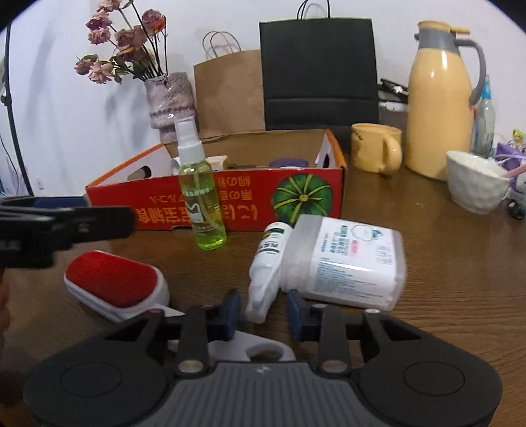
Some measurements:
Which side of centre, left or right, is the only one the part of the white plastic tub at 345,259 is present in? Answer: Right.
Suppose the image is cut in two down the middle and only the right piece is saved. Is the part of the white plastic tub at 345,259 in the saved piece? Answer: Yes.
